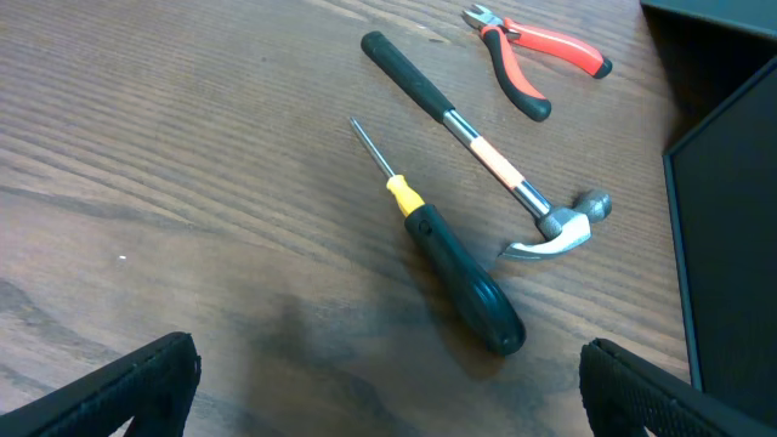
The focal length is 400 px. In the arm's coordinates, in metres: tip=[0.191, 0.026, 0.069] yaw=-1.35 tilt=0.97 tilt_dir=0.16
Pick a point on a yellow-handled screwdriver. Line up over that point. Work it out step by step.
Yellow-handled screwdriver: at (481, 302)
Going straight down, the gripper lands at: (369, 391)
Gap right in the picture ≈ 0.046 m
Gap up in the picture ≈ 0.035 m
Picture right, in the arm's axes = (cos(yaw), sin(yaw)) = (cos(-1.35), sin(-1.35)) = (0.219, -0.976)
Picture up, in the arm's axes = (-sin(yaw), cos(yaw)) = (0.976, 0.219)
Move = gap right · picture right + gap up · picture up = 0.046 · (0.219, -0.976) + 0.035 · (0.976, 0.219) = (0.044, -0.037) m
New position = tip + move = (0.191, 0.026) + (0.044, -0.037) = (0.235, -0.011) m
Distance to move = √(0.044² + (-0.037)²) = 0.057 m
Already lined up (within 0.02 m)? 0.057 ≥ 0.02, so no
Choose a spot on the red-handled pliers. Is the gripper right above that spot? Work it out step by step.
Red-handled pliers: at (500, 30)
Going straight down, the gripper lands at: (369, 391)
Gap right in the picture ≈ 0.081 m
Gap up in the picture ≈ 0.227 m
Picture right, in the arm's axes = (cos(yaw), sin(yaw)) = (cos(-1.35), sin(-1.35)) = (0.219, -0.976)
Picture up, in the arm's axes = (-sin(yaw), cos(yaw)) = (0.976, 0.219)
Move = gap right · picture right + gap up · picture up = 0.081 · (0.219, -0.976) + 0.227 · (0.976, 0.219) = (0.239, -0.029) m
New position = tip + move = (0.191, 0.026) + (0.239, -0.029) = (0.430, -0.003) m
Distance to move = √(0.239² + (-0.029)²) = 0.241 m
Lined up (within 0.02 m)? 0.241 ≥ 0.02, so no
